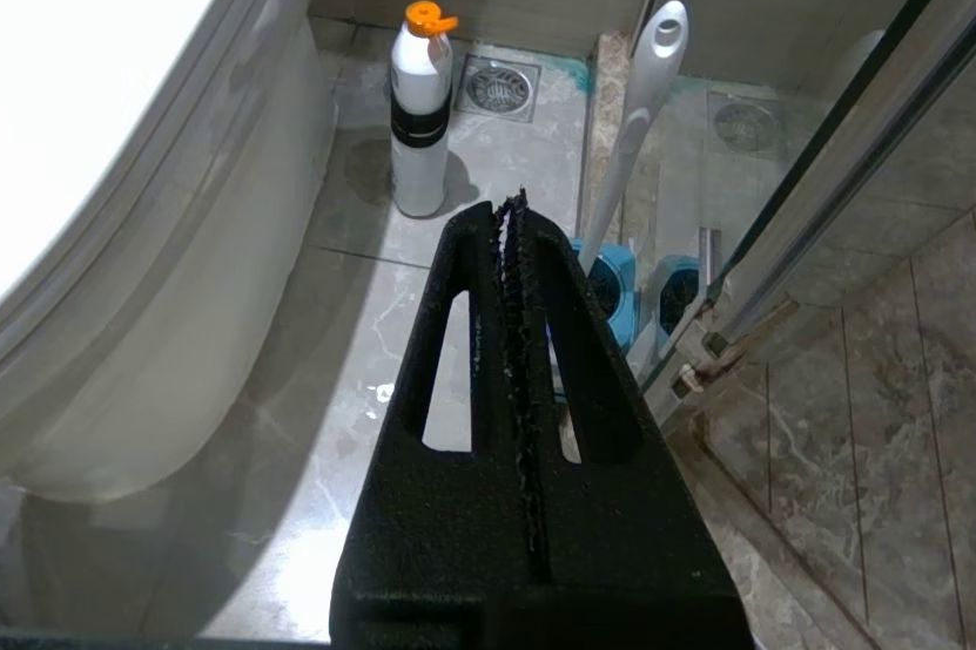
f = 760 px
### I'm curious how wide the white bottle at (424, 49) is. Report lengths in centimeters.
Around 5.8 cm across.

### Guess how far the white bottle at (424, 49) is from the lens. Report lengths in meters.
The white bottle at (424, 49) sits about 0.704 m away.

